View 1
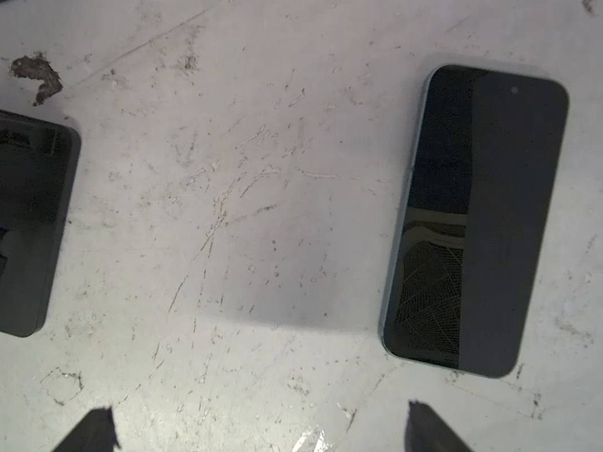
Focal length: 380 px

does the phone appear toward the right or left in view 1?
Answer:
right
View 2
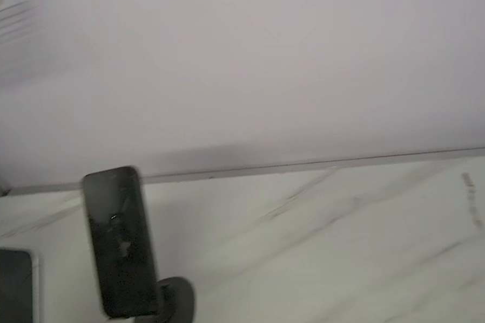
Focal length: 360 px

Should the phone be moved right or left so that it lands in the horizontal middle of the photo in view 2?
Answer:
right
